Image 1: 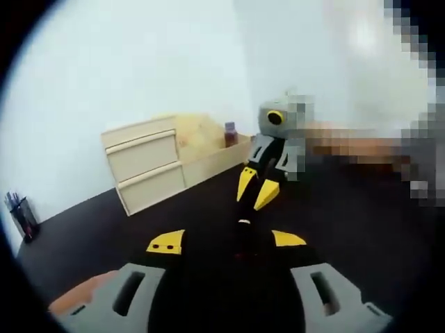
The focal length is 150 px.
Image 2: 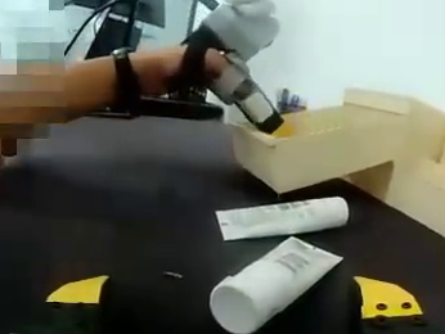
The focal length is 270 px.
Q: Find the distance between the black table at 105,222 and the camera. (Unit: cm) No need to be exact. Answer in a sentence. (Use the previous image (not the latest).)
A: The depth at the black table at 105,222 is 19 centimeters.
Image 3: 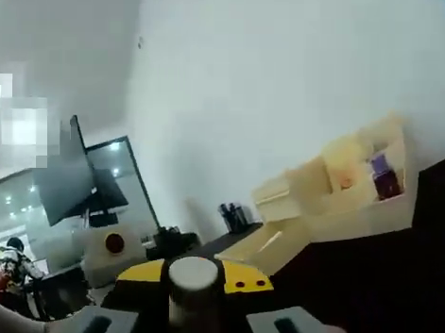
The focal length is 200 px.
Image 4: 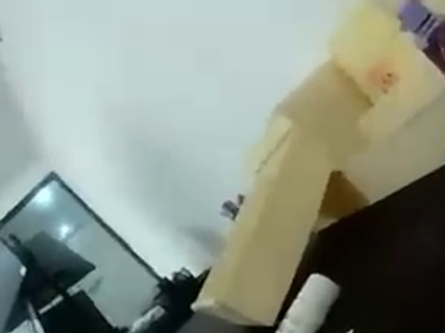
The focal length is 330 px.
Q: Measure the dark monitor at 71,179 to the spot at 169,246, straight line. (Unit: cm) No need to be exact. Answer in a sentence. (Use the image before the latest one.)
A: In the real scene, the dark monitor at 71,179 and the spot at 169,246 are separated by 90 centimeters, point to point.
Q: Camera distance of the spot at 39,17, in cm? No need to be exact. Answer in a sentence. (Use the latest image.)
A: The distance between the lens and the spot at 39,17 is 98 centimeters.
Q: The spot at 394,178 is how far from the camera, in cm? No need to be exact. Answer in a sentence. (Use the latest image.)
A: The camera is separated from the spot at 394,178 by 29 centimeters.
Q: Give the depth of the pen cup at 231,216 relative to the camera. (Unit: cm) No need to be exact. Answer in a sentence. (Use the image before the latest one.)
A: The pen cup at 231,216 lies at roughly 84 centimeters from the camera.
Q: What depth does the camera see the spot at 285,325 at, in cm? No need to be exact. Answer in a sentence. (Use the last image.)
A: The depth at the spot at 285,325 is 21 centimeters.
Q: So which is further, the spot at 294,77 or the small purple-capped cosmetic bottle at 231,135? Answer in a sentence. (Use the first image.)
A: Looking at the spot at 294,77 and the small purple-capped cosmetic bottle at 231,135, the one further back is the spot at 294,77.
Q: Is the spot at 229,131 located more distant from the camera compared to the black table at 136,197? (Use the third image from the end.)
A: yep
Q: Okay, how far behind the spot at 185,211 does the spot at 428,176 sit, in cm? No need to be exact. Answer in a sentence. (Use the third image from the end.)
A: The spot at 428,176 is more remote from the camera than the spot at 185,211 by 7 centimeters.
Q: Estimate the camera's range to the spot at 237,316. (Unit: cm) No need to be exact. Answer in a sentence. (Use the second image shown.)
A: The estimated depth of the spot at 237,316 from the camera is 11 centimeters.
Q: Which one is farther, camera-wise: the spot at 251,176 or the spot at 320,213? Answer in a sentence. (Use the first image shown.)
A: Of the spot at 251,176 and the spot at 320,213, the one farther from the camera is the spot at 251,176.
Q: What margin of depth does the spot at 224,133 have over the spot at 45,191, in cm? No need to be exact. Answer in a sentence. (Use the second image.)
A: Measured from the camera, the spot at 224,133 sits behind the spot at 45,191 by 44 centimeters.
